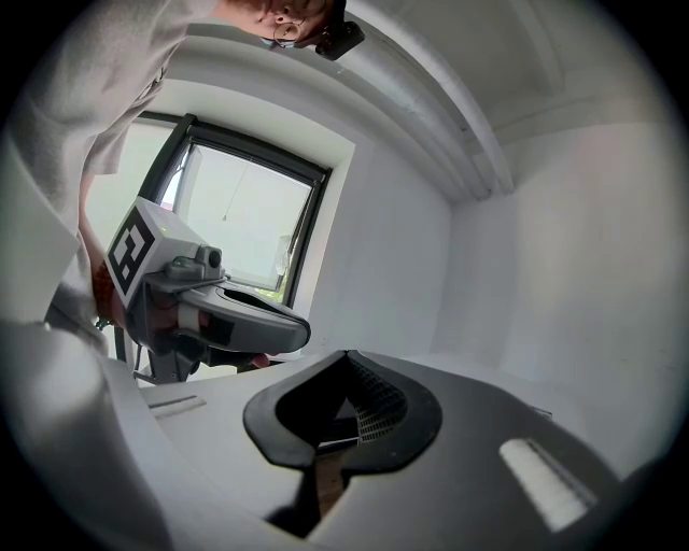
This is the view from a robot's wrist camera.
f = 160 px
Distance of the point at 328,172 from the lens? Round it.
36 inches
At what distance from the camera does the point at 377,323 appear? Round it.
33 inches
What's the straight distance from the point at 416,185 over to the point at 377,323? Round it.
36 inches
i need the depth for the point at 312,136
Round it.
27 inches
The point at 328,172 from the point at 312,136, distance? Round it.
10 inches
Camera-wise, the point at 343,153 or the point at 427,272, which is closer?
the point at 343,153
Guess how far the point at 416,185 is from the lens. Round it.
38 inches
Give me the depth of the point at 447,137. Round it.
26 inches
